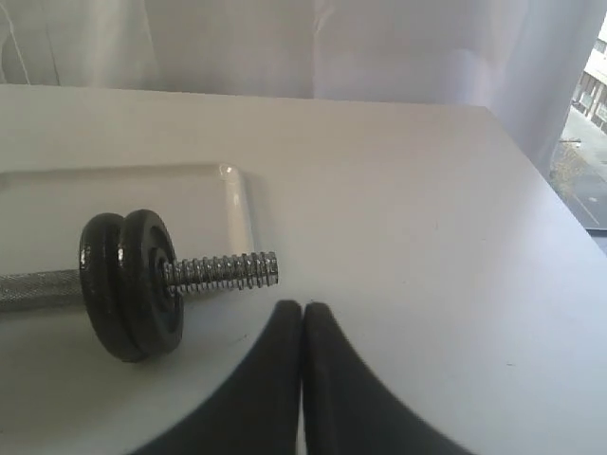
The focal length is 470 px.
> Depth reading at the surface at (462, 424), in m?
0.285
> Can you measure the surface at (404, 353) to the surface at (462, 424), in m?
0.057
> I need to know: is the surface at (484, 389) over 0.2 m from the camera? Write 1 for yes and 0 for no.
1
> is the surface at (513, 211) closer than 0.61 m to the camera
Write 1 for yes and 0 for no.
1
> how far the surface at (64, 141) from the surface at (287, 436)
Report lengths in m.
0.597
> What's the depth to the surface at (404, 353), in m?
0.328
